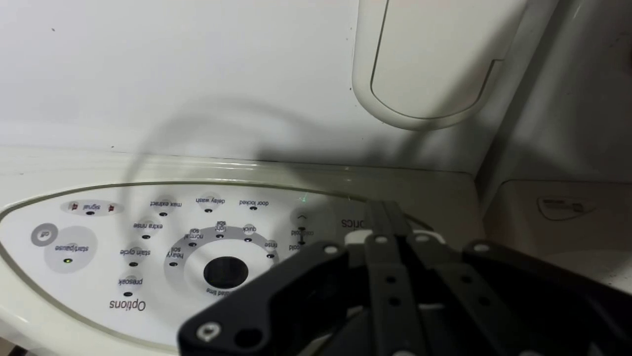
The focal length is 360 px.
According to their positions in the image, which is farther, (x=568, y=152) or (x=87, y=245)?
(x=568, y=152)

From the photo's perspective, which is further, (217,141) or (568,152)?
(568,152)

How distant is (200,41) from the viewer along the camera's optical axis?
272 millimetres

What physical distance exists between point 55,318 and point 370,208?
9.95 inches

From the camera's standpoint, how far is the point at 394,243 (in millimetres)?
125

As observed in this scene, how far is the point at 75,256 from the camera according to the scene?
0.916 ft

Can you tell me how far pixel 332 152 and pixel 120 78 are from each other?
0.187 meters

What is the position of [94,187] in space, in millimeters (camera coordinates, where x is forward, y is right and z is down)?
(307, -189, 7)

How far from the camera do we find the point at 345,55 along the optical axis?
28.4cm

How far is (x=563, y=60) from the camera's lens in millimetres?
295

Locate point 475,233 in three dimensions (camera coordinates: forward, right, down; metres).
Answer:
(0.333, 0.145, 0.049)

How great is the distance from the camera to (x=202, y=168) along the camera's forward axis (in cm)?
33.0

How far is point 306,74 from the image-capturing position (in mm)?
292

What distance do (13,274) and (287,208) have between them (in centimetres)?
21.0

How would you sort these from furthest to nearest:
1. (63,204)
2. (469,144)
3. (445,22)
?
(469,144), (63,204), (445,22)

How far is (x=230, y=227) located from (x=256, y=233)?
23mm

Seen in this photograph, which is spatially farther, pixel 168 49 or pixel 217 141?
pixel 217 141

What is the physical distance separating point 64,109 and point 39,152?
53 millimetres

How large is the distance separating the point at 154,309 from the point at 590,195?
1.392 feet

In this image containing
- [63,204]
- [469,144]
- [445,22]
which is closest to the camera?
[445,22]

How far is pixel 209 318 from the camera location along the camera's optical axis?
0.089 metres

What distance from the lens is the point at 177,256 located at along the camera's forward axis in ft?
0.947

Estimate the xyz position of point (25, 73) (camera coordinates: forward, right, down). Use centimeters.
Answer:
(28.2, -22.7, -8.3)
